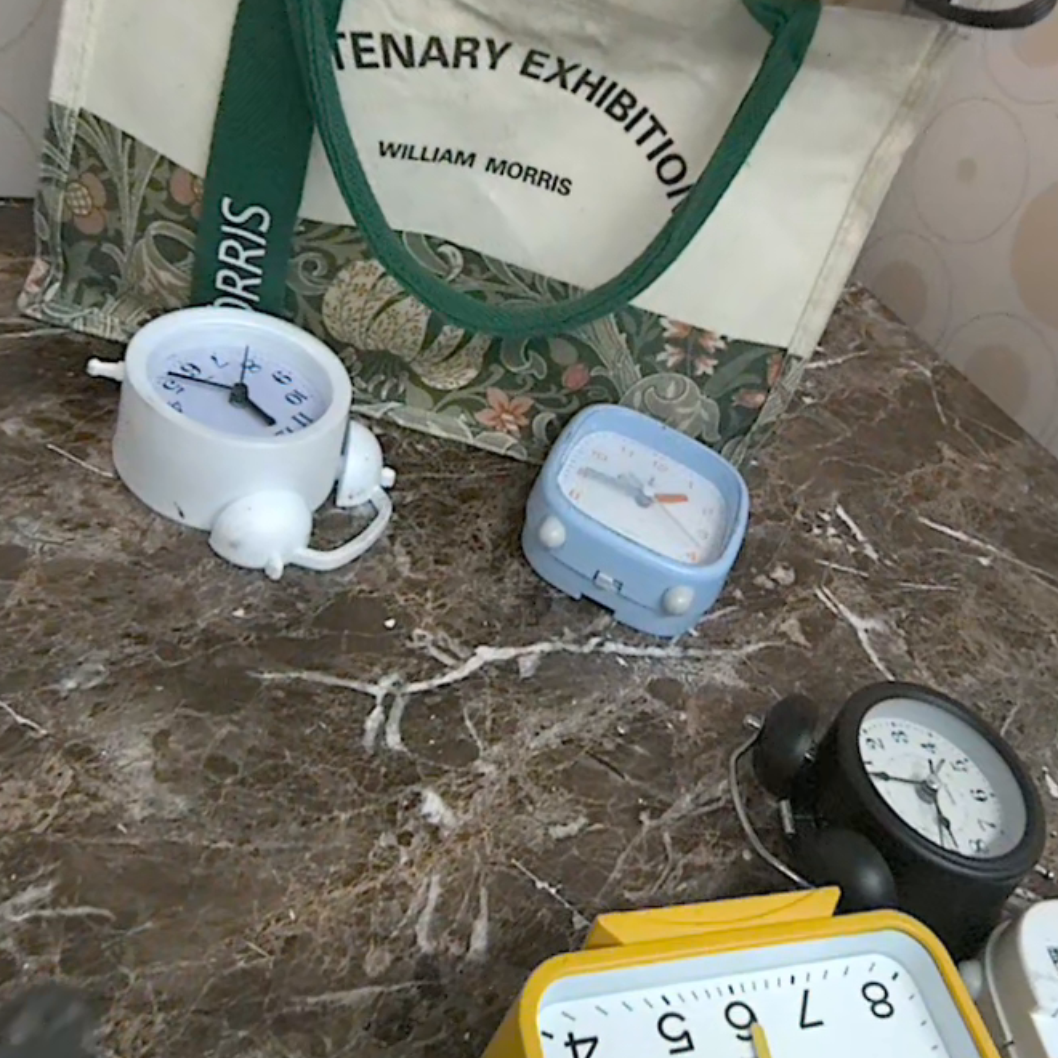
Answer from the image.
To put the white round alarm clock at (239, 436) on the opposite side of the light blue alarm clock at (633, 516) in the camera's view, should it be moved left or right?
right

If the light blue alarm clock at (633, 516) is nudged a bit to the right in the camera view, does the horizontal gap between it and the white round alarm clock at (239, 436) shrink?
no

